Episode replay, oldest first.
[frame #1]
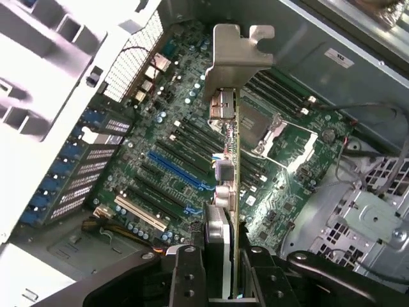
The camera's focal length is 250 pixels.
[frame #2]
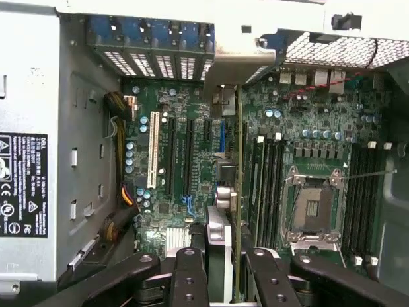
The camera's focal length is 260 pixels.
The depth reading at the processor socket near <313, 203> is 32.1 centimetres.
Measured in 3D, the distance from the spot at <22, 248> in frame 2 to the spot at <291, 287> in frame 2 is 16.1 centimetres.
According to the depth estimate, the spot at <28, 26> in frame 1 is 32.7 centimetres from the camera.
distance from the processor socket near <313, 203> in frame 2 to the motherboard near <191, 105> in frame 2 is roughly 19.2 centimetres
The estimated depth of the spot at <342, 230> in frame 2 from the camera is 32.7 centimetres.
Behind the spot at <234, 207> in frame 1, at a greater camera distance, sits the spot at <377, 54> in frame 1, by 9.9 centimetres.
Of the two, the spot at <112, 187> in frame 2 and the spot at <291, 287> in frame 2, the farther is the spot at <112, 187> in frame 2.
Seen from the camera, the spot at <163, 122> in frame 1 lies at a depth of 37.4 centimetres.
